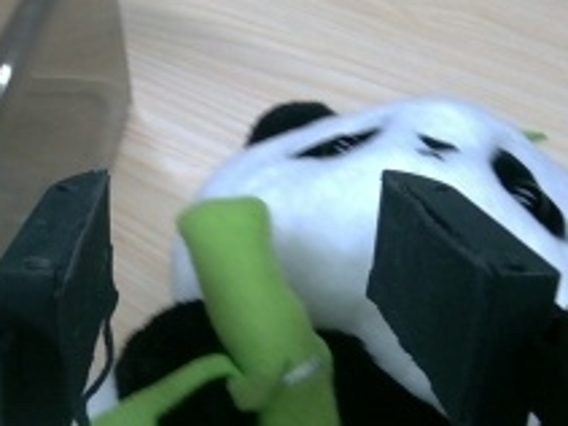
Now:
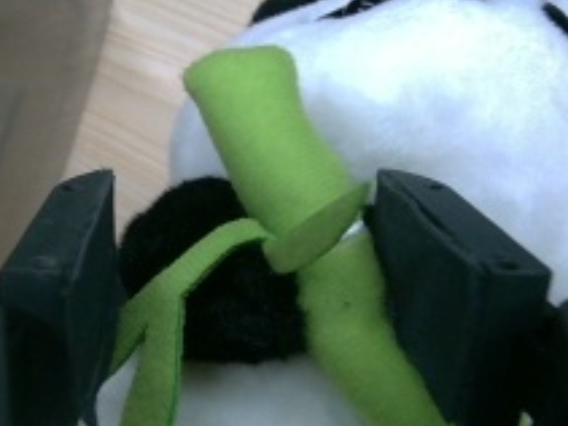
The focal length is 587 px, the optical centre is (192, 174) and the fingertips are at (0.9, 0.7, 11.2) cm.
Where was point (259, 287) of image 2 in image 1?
[224, 417]
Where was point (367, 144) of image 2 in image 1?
[331, 283]
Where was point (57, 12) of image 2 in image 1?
[83, 109]
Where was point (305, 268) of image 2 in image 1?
[262, 405]
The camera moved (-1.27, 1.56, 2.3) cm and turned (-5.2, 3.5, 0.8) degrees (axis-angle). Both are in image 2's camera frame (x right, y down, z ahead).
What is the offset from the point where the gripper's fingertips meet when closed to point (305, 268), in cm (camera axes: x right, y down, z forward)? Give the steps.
In image 1: (262, 405)
Lens distortion: small
With the camera's turn undone = (262, 405) rotated by (5.2, -3.5, -0.8) degrees = (227, 344)
Parallax in x = 227 - 305 = -78 px
Pixels from centre = 227 - 192 = 35 px
Depth = (focal length * move right - pixels from centre * move ahead) / parallax = (587 * (-1.27) - 35 * 2.3) / (-78) = (-745.49 - 80.5) / (-78) = -825.99 / (-78) = 10.6 cm
Right of the camera = (x - centre x) * depth / focal length = (305 - 192) * 10.6 / 587 = 2.0 cm
Down from the camera = (y - centre y) * depth / focal length = (268 - 174) * 10.6 / 587 = 1.7 cm
Offset = (right, down, depth) - fingertips = (2.0, 1.7, 10.6) - (0.9, 0.7, 11.2) = (1.1, 1.0, -0.6) cm
Would the fingertips close on that exact spot? yes
